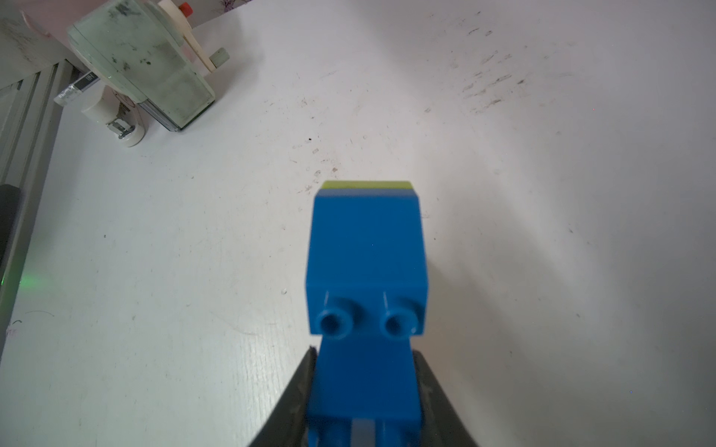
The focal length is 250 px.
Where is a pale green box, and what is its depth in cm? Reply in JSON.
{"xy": [143, 65], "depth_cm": 21.6}
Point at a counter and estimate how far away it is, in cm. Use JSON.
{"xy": [542, 193], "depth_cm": 17.0}
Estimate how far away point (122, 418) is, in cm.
16.7
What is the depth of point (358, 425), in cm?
6.8
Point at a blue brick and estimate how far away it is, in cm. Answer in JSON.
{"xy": [366, 247], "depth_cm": 7.5}
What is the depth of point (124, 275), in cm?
21.0
